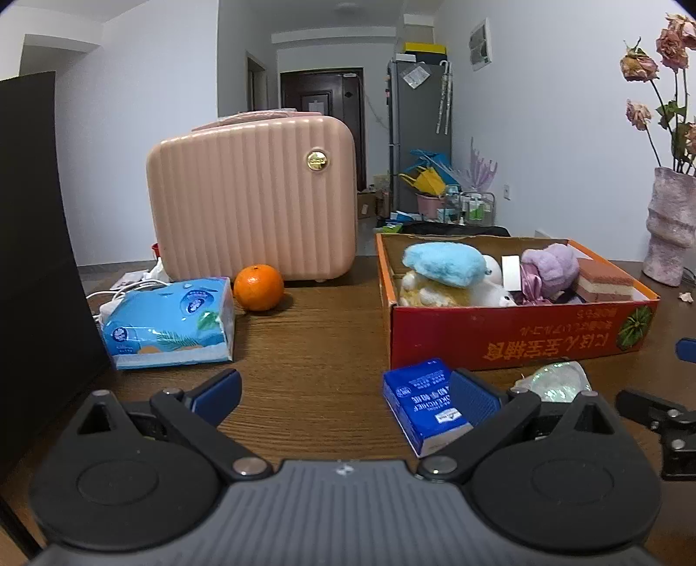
camera-to-blue plush near 444,264 distance (centimetres): 29.0
camera depth of the purple plush near 550,270 (centimetres): 31.4
closest to lens, the small blue tissue pack near 420,403 or the pink layered sponge near 605,283: small blue tissue pack
depth reading for the spot at pixel 392,120 (centimetres): 263.2
Euclidean the red cardboard box near 513,335–the pink layered sponge near 605,283 (centimetres): 15.1
sensor-to-spot at pixel 478,444 distance (centimetres): 6.7
closest to lens, the red cardboard box near 513,335 or the white plush near 492,288: red cardboard box
